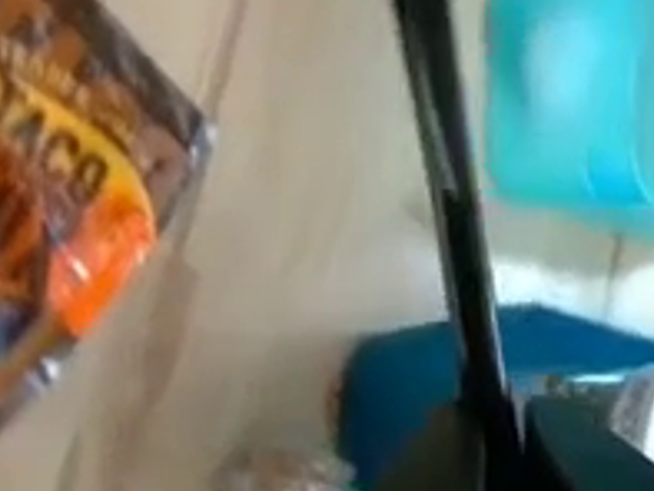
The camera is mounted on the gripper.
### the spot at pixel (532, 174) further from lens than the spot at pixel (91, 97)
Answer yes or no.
yes

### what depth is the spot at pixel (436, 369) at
approx. 30.0 centimetres

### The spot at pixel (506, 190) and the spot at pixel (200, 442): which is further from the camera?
the spot at pixel (506, 190)

